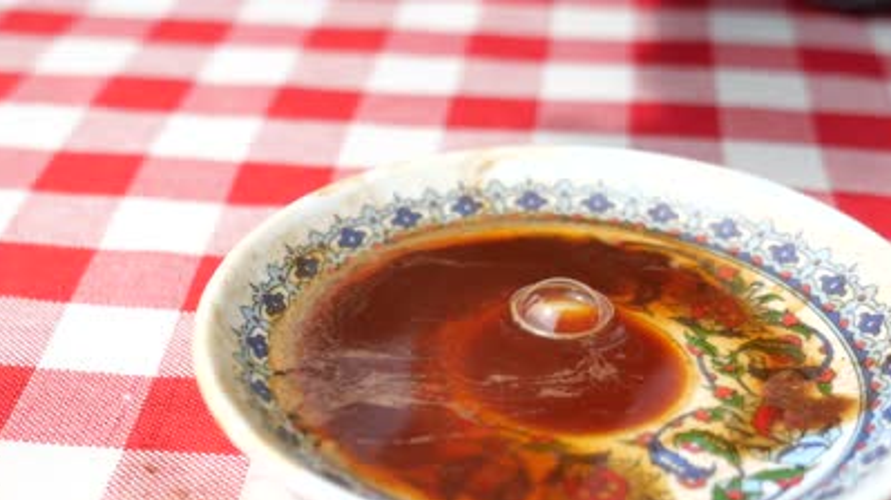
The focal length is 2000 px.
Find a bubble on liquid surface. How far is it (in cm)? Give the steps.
Position in the image: (561, 309)
Opposite edges: (510, 306), (612, 313)
Apparent span = √((612 − 510)² + (313 − 306)²) = 102 px
Physical span ≈ 1.8 cm
Distance = focal length × physical span / apparent span = 2000 × 1.8 / 102 = 35.3 cm
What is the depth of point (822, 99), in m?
0.485
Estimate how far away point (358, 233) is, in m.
0.370
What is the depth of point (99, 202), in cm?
42.9
